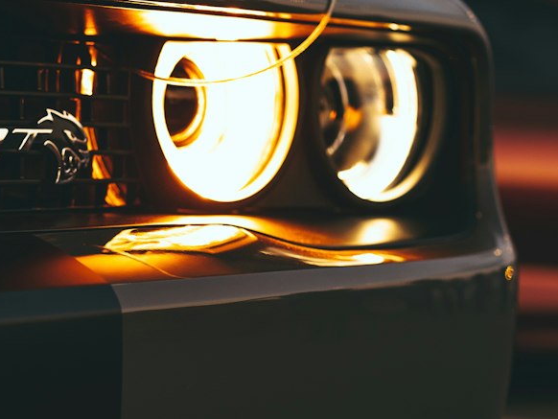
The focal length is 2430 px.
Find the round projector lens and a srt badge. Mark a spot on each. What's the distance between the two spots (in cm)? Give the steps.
Round projector lens: pixel (223, 116), depth ≈ 224.6 cm
Srt badge: pixel (17, 140), depth ≈ 205.2 cm
Difference across the image ≈ 18.2 cm
Depth difference = 224.6 − 205.2 = 19.4 cm
Distance = √(difference across the image² + depth difference²) = √(18.2² + 19.4²) = 26.6 cm
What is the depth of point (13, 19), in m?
2.018
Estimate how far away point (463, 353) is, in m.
2.279
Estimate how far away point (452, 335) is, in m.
2.263
